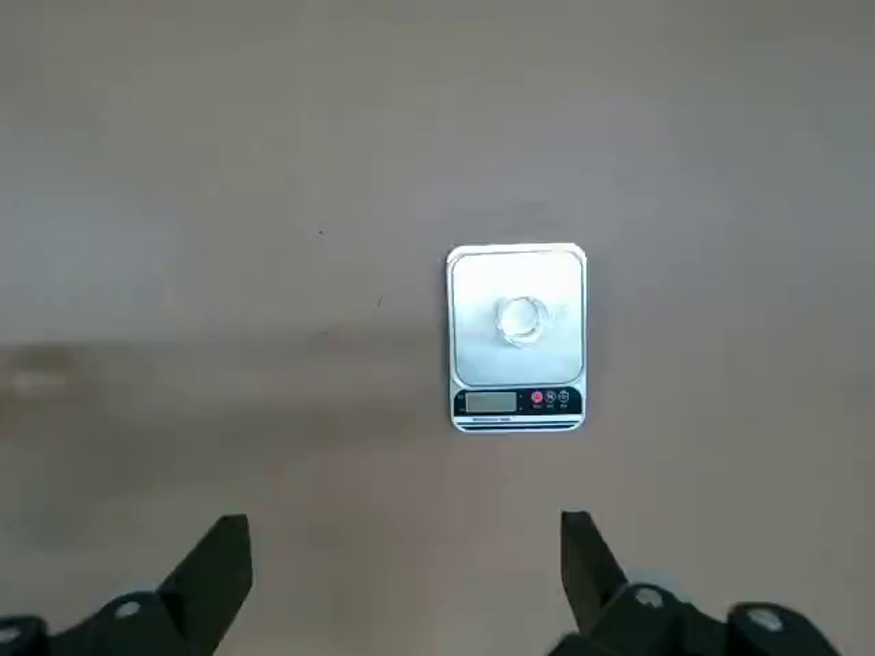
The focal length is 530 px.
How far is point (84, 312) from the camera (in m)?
0.598
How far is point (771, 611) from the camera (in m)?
0.098
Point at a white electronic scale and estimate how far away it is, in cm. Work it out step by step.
Pixel: (495, 364)
Opposite edges: (516, 245), (520, 430)
Size in the image = √((520 − 516)² + (430 − 245)²) = 185 px
Actual size ≈ 20.0 cm
Depth = focal length × actual size ÷ size in the image = 530 × 20.0 ÷ 185 = 57.3 cm
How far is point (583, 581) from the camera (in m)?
0.116
